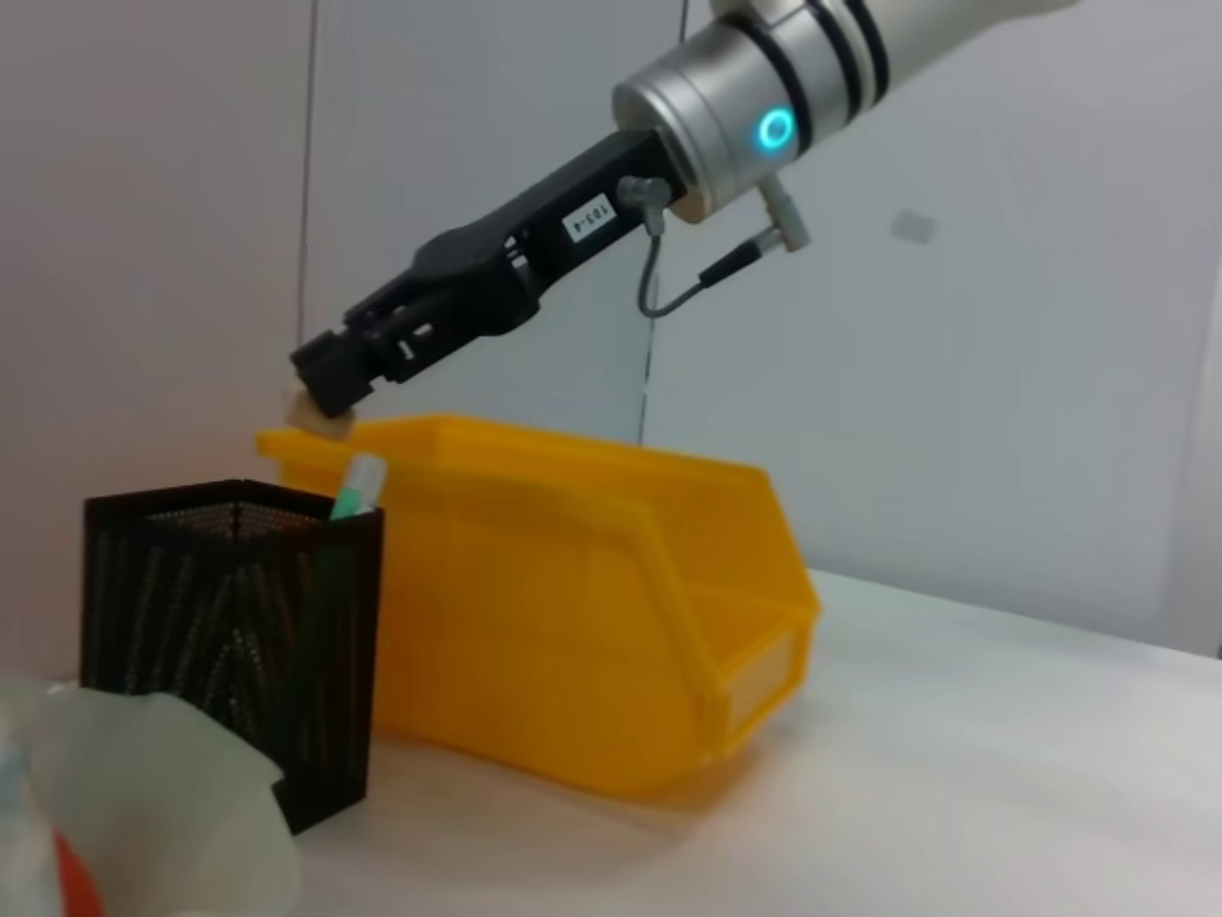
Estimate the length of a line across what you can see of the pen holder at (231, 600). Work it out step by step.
Real size ≈ 9.7 cm
Opposite edges: (82, 645), (373, 663)
Size in the image = √((373 - 82)² + (663 - 645)²) = 292 px
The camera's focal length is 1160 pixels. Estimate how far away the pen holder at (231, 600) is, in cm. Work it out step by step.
Depth = focal length × real size / size in the image = 1160 × 9.7 / 292 = 38.5 cm
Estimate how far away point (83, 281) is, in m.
0.489
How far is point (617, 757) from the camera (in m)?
0.446
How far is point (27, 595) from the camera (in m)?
0.492
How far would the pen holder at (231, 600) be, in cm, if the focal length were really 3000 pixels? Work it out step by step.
Depth = focal length × real size / size in the image = 3000 × 9.7 / 292 = 99.7 cm
